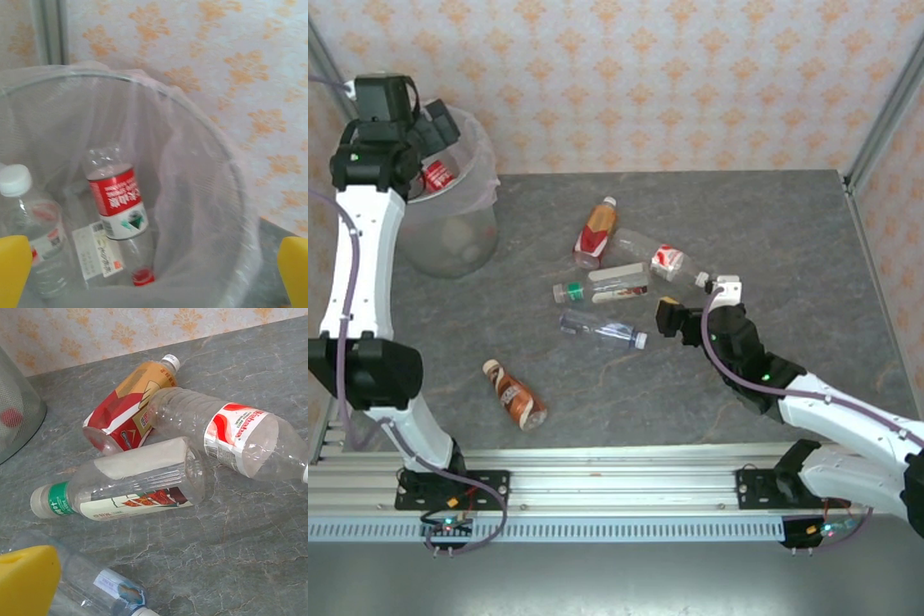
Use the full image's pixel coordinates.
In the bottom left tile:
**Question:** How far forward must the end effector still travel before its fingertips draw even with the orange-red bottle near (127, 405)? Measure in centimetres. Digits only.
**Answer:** 27.5

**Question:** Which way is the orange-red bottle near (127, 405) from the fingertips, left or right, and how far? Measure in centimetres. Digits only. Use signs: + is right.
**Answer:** -8.6

